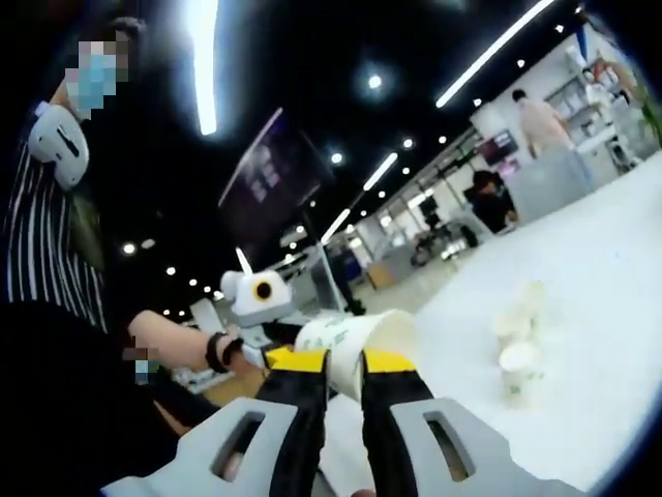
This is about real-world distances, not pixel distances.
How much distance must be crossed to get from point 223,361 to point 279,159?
2.066 feet

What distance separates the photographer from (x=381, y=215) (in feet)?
18.335

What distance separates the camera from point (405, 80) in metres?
2.478

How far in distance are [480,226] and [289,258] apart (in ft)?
15.806

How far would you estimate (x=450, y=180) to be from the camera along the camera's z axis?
16.319ft

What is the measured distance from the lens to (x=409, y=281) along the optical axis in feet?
16.640

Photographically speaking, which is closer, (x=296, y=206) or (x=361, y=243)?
(x=296, y=206)

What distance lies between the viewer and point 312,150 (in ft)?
1.977

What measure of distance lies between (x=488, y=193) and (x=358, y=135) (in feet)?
8.218

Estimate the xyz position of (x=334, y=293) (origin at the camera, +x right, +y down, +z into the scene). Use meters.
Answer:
(-0.023, 0.128, 0.677)

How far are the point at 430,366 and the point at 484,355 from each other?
0.128m

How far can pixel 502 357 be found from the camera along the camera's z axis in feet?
0.644

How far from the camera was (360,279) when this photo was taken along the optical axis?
5.765 m

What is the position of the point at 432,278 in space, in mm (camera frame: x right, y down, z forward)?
(1812, 512, 4117)

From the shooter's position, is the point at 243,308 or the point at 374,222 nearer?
the point at 243,308

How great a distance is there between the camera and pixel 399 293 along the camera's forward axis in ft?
14.872

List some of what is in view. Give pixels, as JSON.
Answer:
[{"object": "table", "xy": [610, 300]}, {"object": "loose cups", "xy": [519, 357]}]

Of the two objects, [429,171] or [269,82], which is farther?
[429,171]
